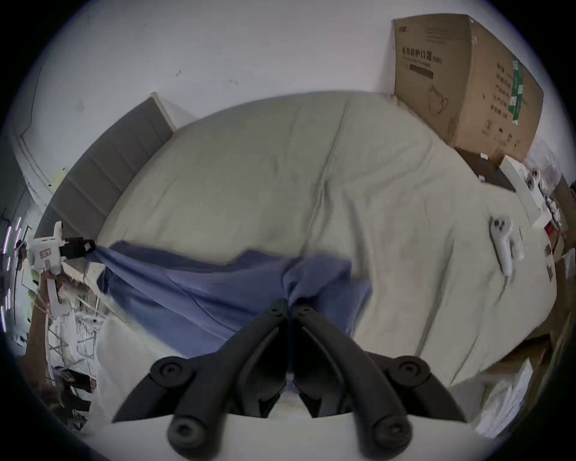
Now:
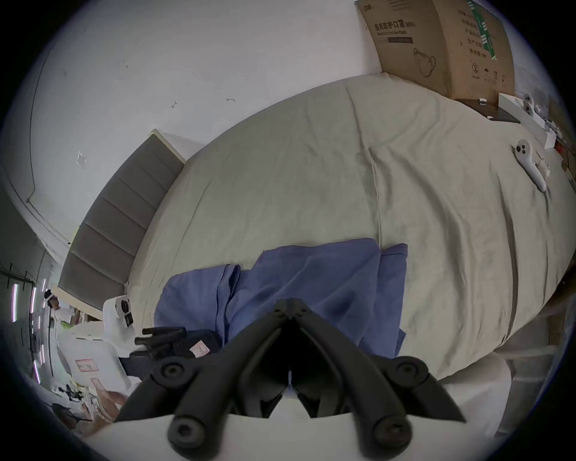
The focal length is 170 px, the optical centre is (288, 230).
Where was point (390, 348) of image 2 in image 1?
hidden
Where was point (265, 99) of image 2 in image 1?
[267, 89]
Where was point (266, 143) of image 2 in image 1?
[244, 142]
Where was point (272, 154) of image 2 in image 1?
[244, 157]
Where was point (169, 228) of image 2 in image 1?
[140, 200]
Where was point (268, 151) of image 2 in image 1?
[242, 152]
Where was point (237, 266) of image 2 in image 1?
[180, 260]
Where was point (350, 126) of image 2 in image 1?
[323, 150]
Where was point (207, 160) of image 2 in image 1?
[192, 139]
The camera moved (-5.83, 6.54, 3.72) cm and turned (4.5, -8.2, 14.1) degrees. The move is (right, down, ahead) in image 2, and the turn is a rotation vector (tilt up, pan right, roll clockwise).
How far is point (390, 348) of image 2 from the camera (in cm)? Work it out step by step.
In image 1: hidden, so can't triangulate
Depth by eye ≈ 11.8 cm
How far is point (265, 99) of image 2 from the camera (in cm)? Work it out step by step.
In image 1: (267, 89)
Lens distortion: too large to triangulate
Depth by eye ≈ 80.6 cm
